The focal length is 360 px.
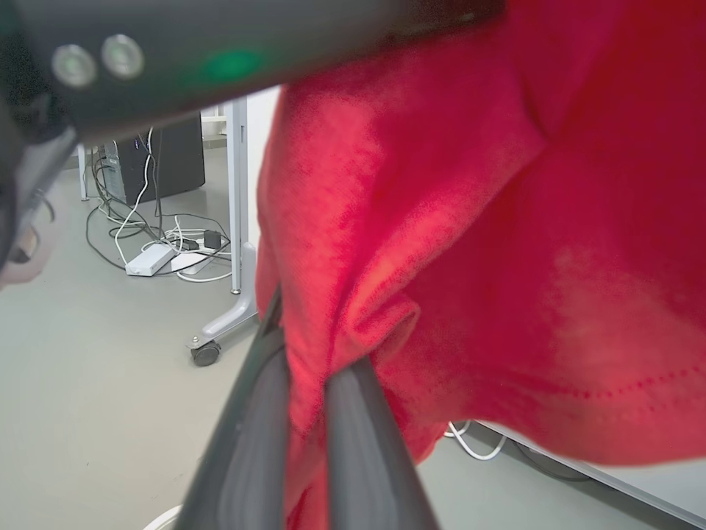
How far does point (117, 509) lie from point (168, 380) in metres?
0.28

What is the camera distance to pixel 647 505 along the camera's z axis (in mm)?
658

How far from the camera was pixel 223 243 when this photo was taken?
1.36m

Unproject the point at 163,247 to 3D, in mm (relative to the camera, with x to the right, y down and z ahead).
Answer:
(-688, -63, 1241)

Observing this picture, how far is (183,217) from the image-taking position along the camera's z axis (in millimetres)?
1576

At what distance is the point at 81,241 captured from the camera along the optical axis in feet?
4.21

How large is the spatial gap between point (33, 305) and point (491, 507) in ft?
3.99

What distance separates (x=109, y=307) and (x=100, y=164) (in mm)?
988

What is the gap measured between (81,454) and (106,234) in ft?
3.34

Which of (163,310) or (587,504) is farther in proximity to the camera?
(163,310)

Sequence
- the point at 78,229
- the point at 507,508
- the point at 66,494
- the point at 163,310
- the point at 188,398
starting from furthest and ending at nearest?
1. the point at 78,229
2. the point at 163,310
3. the point at 188,398
4. the point at 507,508
5. the point at 66,494

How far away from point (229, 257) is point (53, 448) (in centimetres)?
80.7

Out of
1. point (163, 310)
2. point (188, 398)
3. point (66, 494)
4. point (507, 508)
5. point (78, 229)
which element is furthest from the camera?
point (78, 229)

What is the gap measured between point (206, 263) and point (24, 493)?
0.84m

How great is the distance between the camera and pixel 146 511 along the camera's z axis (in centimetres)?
51.9

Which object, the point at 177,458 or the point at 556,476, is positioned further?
the point at 556,476

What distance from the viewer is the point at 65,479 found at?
53.5 centimetres

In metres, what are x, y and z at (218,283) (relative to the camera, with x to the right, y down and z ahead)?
(-0.441, 0.060, 1.144)

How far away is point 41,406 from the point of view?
0.65 meters

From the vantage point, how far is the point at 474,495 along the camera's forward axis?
64.0cm

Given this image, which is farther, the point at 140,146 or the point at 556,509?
the point at 140,146

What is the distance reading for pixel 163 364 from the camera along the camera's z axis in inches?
31.39

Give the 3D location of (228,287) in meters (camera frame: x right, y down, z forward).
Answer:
(-0.402, 0.073, 1.128)
